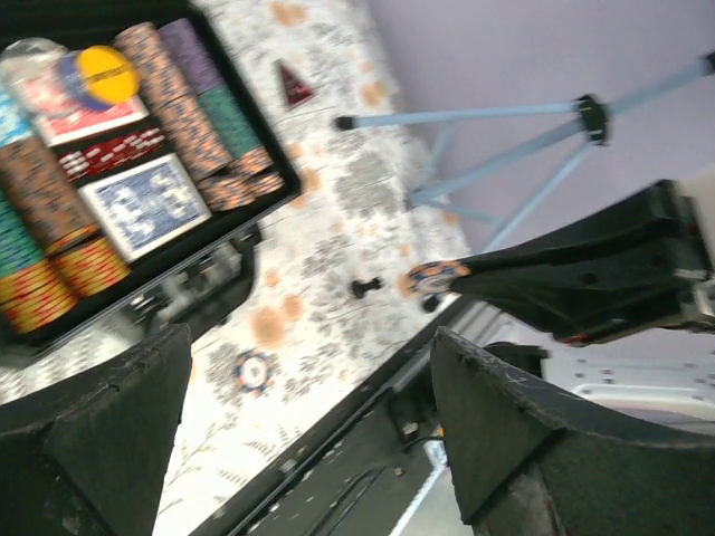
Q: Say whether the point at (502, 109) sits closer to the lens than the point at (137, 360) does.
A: No.
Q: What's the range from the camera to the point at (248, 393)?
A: The range from the camera to the point at (248, 393) is 0.431 m.
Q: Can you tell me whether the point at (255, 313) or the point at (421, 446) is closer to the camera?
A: The nearer to the camera, of the point at (255, 313) and the point at (421, 446), is the point at (255, 313).
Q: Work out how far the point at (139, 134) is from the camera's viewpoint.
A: In camera coordinates, the point at (139, 134) has a depth of 0.389 m.
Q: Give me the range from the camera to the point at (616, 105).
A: The camera's distance to the point at (616, 105) comes out to 0.686 m.
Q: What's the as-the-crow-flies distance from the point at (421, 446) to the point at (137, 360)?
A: Going straight from the point at (421, 446) to the point at (137, 360) covers 0.549 m.
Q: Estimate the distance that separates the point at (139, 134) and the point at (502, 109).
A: A string stretched from the point at (139, 134) to the point at (502, 109) would measure 0.457 m.
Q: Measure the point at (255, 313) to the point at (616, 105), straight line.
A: The estimated distance from the point at (616, 105) to the point at (255, 313) is 0.568 m.
